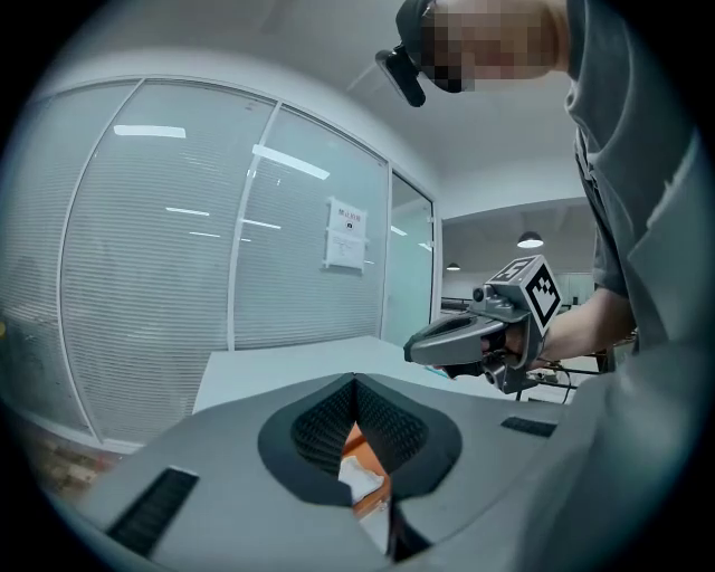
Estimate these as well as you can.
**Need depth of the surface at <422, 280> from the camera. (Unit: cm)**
190.4 centimetres.

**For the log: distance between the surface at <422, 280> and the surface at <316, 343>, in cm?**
140.3 centimetres.

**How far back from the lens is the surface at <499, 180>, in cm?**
160.1 centimetres.

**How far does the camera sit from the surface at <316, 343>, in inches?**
40.7 inches.

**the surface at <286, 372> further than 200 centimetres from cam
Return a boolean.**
False

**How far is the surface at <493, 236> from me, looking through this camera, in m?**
4.237 metres.

